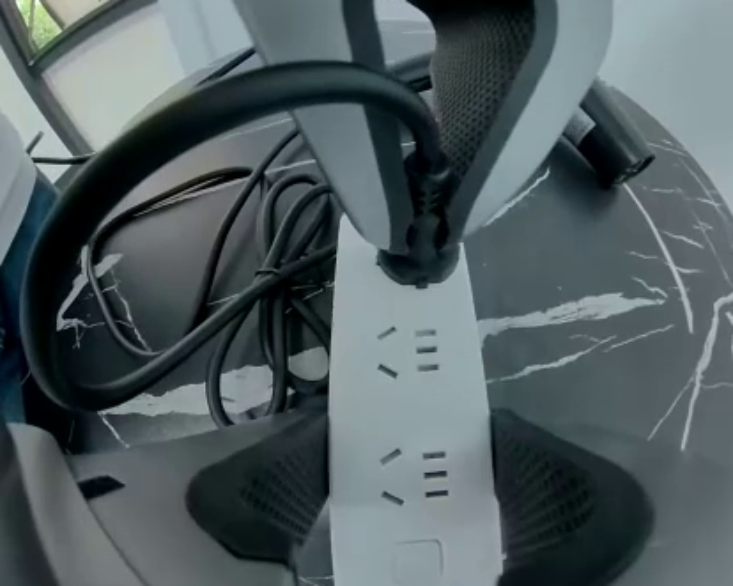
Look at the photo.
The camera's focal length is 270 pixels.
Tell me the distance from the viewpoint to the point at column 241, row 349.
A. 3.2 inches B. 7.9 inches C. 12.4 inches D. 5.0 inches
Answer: D. 5.0 inches
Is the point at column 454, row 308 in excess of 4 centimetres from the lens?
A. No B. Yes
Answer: B. Yes
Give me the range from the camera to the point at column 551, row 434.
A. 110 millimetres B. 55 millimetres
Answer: B. 55 millimetres
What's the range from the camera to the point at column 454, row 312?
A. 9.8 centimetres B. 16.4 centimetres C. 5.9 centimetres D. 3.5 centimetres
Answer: A. 9.8 centimetres
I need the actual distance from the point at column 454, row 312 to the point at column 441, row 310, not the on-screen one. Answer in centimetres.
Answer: 0.5 centimetres
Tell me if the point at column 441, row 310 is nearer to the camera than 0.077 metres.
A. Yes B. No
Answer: B. No
